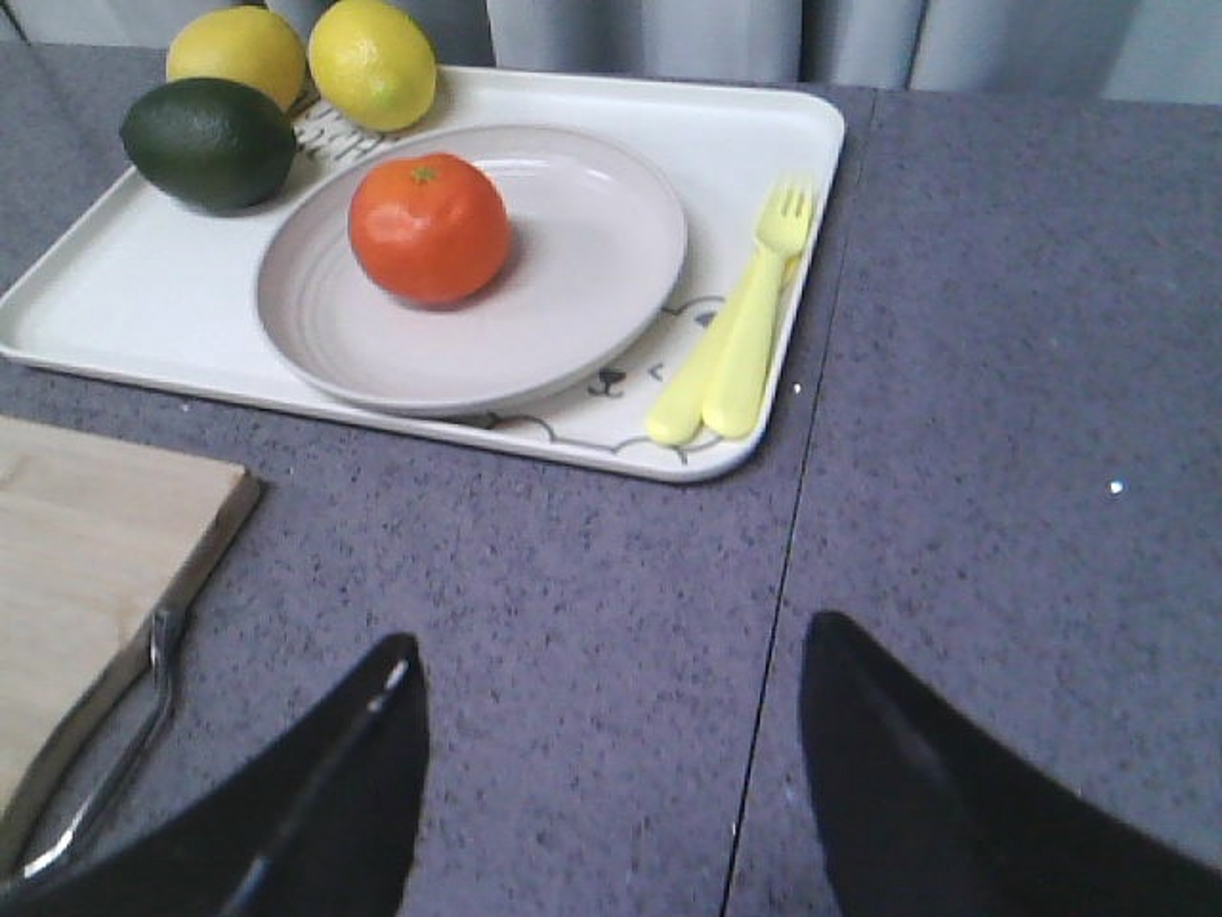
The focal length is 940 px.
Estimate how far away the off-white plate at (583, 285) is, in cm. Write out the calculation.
Real span: about 19.6 cm
Opposite edges: (259, 307), (685, 232)
Span in pixels = sqrt((685 - 259)^2 + (307 - 232)^2) = 433 px
Depth = focal length * real span / span in pixels = 940 * 19.6 / 433 = 42.5 cm
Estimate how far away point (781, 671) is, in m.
0.311
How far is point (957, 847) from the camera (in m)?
0.069
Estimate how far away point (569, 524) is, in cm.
35.9
